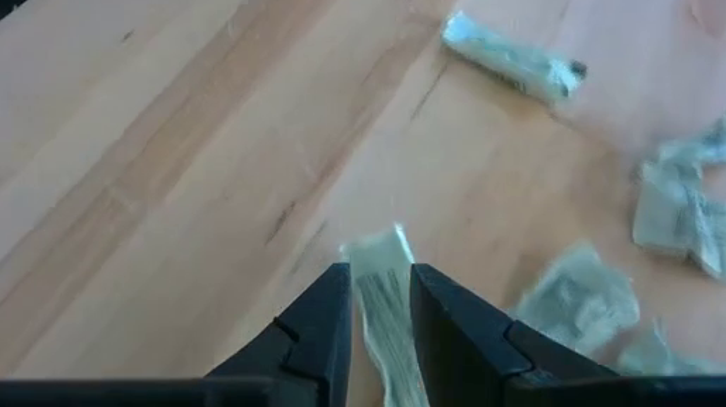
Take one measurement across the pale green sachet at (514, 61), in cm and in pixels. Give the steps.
Physical size ≈ 5.7 cm
Endpoints: (442, 31), (576, 88)
Size in the image = sqrt((576 - 442)^2 + (88 - 31)^2) = 146 px
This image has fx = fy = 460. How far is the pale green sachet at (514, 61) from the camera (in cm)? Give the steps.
Depth = focal length * physical size / size in the image = 460 * 5.7 / 146 = 18.0 cm
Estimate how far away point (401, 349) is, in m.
0.129
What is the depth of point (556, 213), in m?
0.163
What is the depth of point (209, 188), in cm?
15.2
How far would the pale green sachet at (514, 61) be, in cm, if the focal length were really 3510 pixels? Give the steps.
Depth = focal length * physical size / size in the image = 3510 * 5.7 / 146 = 137.0 cm
